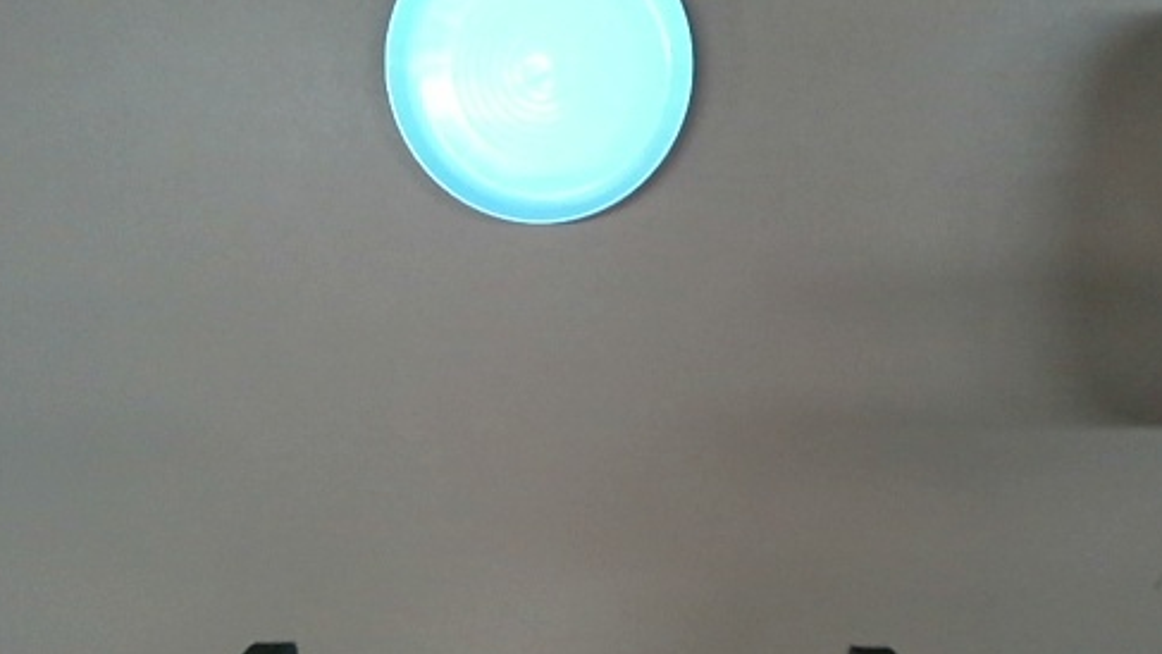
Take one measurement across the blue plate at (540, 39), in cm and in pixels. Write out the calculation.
Real size ≈ 18.2 cm
Edge pixels: (387, 63), (690, 63)
Size in pixels = 690 - 387 = 303 px
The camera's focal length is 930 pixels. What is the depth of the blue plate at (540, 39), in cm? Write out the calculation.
Distance = focal length × real size / size in pixels = 930 × 18.2 / 303 = 55.9 cm
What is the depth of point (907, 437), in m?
0.603
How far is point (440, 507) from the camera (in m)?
0.624
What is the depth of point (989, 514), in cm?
61.0
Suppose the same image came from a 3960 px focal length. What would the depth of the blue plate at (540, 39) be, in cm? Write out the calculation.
Distance = focal length × real size / size in pixels = 3960 × 18.2 / 303 = 237.9 cm
